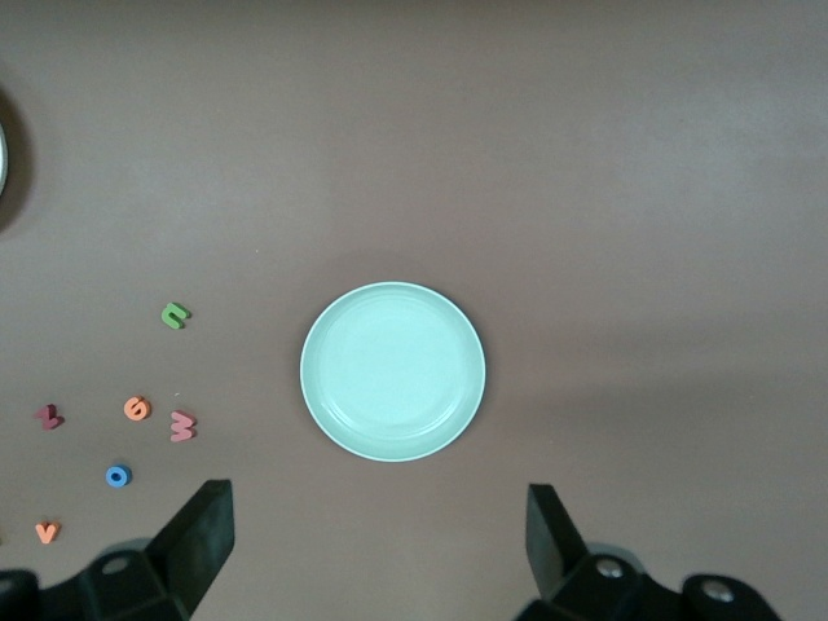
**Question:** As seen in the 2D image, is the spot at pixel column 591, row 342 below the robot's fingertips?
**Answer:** no

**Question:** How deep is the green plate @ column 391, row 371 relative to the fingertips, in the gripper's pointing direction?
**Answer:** 39 centimeters

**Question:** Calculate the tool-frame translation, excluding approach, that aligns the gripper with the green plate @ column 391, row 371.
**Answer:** 1 centimeter to the left, 5 centimeters down

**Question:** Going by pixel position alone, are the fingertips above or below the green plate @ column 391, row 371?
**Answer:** below

